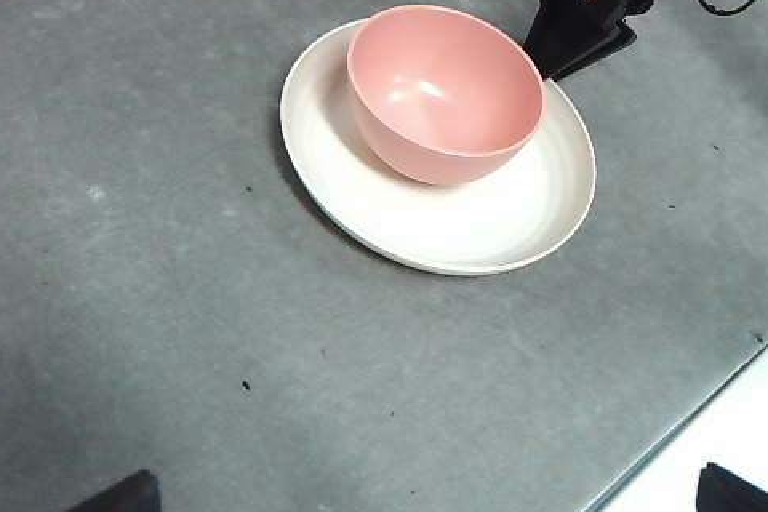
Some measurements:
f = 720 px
Prompt: What does the bowl seen at (445, 88) measure across, in millimeters?
Response: 117

Prompt: Could you work out the distance between the bowl seen at (445, 88) and the white plate seen at (500, 223), in millimeters?
Response: 104

